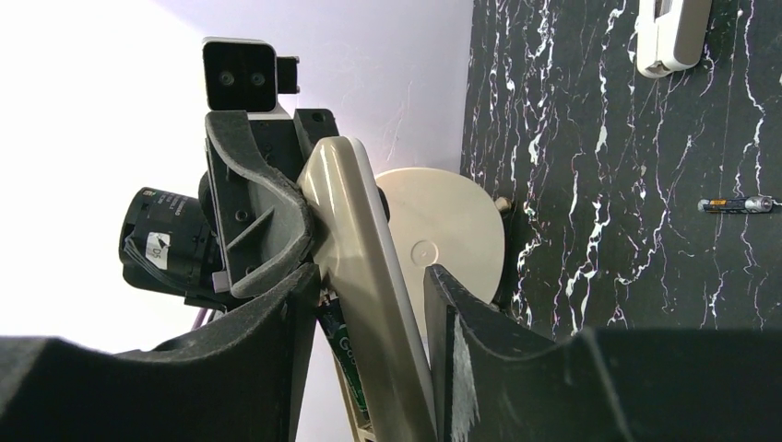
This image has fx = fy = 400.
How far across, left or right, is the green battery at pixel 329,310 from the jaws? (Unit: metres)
Around 0.014 metres left.
